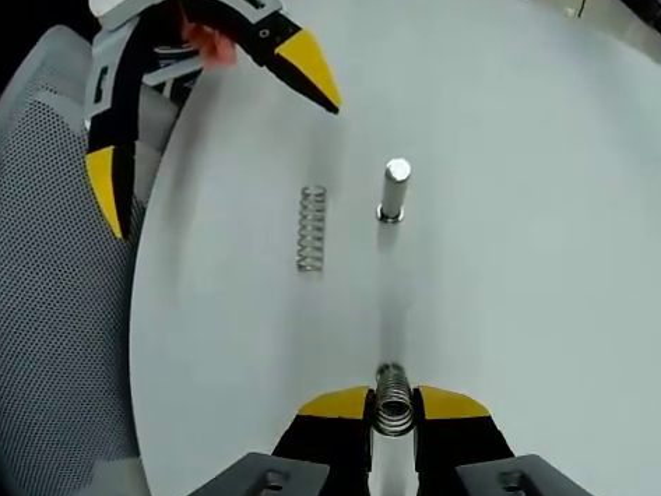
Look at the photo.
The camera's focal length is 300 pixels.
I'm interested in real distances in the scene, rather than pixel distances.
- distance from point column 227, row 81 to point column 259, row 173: 12.0 cm
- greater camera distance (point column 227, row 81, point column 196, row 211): point column 227, row 81
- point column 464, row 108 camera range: 19.2 cm
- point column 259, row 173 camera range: 19.9 cm
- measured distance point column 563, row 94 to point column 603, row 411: 28.1 cm
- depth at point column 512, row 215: 16.6 cm
